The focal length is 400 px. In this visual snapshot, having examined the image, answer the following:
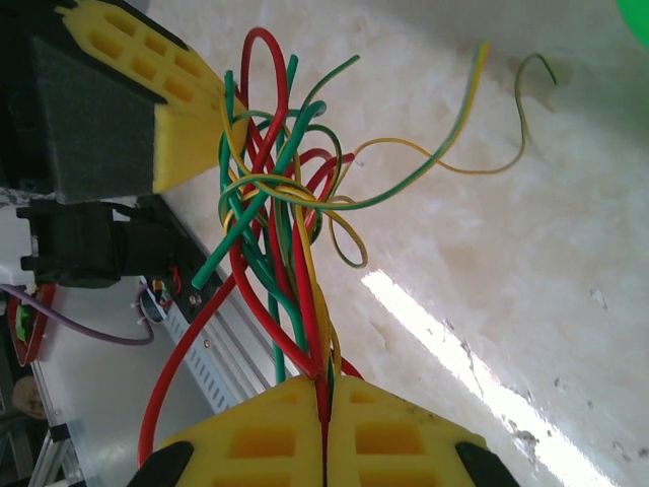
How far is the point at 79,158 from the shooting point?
0.128 metres

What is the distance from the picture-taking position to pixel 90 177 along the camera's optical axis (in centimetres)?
13.3

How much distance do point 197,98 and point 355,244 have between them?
0.194m

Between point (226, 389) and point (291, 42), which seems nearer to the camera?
point (291, 42)

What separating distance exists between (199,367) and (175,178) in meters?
0.355

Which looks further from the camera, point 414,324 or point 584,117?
point 414,324

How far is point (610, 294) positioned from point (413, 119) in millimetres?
163

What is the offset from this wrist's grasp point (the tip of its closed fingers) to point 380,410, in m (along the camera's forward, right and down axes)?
(-0.019, 0.010, -0.005)

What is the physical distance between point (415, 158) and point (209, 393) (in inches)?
12.93

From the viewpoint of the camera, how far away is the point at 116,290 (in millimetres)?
591

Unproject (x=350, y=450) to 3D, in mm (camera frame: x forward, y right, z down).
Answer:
(62, 4, 32)

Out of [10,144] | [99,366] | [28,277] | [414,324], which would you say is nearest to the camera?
[10,144]

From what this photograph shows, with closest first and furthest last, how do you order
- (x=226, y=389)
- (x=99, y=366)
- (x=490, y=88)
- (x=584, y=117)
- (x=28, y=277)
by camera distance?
(x=584, y=117), (x=490, y=88), (x=28, y=277), (x=226, y=389), (x=99, y=366)

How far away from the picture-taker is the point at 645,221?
7.83 inches

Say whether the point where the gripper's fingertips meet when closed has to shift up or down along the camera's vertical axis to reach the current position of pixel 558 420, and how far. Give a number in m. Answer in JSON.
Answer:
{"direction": "down", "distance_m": 0.062}

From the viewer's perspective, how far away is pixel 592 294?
21.3 cm

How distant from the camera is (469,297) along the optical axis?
255 millimetres

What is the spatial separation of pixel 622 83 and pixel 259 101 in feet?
0.952

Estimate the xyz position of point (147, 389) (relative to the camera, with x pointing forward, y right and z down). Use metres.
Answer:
(0.523, -0.234, 0.187)

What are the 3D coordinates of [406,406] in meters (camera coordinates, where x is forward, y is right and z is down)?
(0.076, 0.016, 0.030)

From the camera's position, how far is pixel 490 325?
9.72 inches

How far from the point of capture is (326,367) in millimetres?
92

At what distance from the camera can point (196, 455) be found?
0.061m

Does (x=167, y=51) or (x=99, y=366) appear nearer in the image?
(x=167, y=51)

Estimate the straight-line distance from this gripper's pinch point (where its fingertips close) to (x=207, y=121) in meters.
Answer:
0.096

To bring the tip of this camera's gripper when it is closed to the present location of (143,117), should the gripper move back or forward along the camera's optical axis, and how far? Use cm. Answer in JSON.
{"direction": "forward", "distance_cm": 2.8}

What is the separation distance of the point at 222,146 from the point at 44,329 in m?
0.856
